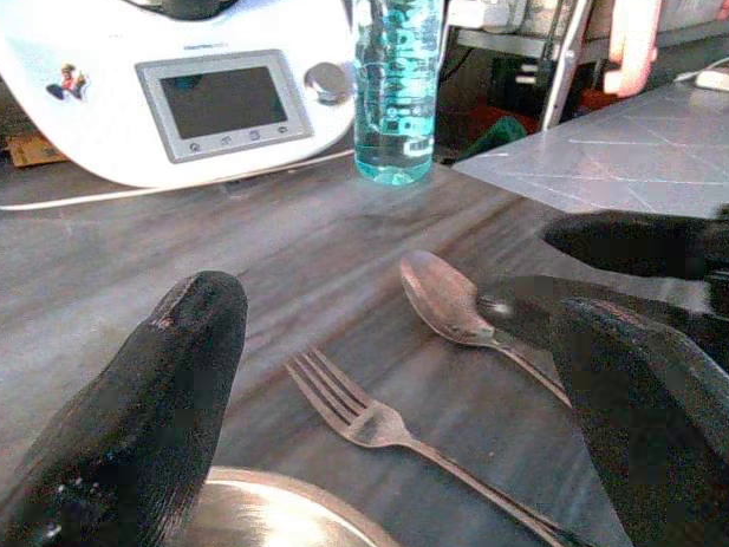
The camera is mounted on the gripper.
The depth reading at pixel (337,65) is 44 centimetres.
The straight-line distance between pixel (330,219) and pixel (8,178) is 30 centimetres.
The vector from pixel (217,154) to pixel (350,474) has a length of 28 centimetres.
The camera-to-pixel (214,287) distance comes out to 9 centimetres.
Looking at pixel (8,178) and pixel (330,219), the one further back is pixel (8,178).
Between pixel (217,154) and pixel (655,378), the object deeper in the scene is pixel (217,154).
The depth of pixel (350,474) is 19 centimetres.
